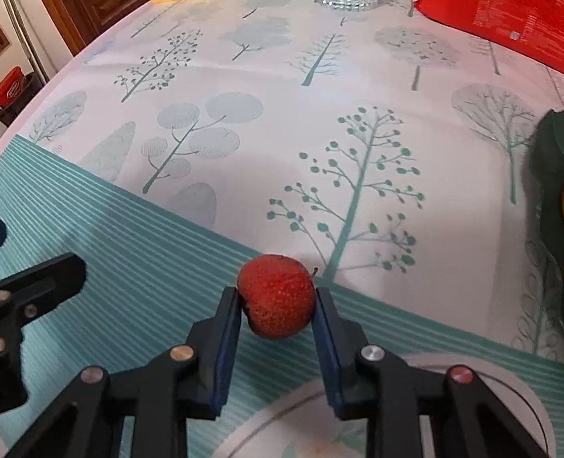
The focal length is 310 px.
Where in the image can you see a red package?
(522, 9)

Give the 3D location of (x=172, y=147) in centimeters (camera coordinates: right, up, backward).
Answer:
(-7.7, 5.7, -19.8)

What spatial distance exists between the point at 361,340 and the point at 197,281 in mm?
94

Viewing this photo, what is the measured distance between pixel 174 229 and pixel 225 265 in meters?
0.04

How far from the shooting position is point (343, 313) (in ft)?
0.45

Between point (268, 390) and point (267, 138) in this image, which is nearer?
point (268, 390)

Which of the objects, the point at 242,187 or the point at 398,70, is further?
the point at 398,70

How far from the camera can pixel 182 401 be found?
67 millimetres

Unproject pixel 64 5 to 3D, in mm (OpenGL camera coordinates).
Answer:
(-762, 777, -623)

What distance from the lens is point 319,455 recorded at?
0.354ft

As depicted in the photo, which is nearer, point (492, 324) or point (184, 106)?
point (492, 324)

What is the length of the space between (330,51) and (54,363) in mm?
321

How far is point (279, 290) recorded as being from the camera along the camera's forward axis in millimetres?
109

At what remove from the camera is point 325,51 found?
0.23 metres

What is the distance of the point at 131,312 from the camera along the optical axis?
0.484 feet

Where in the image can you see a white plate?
(536,415)

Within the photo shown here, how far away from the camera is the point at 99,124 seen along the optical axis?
226mm

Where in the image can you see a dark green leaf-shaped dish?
[550,154]

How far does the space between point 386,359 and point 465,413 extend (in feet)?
0.10

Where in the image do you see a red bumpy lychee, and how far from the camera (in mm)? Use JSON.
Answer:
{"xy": [277, 297], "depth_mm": 108}

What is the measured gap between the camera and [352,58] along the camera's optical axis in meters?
0.22
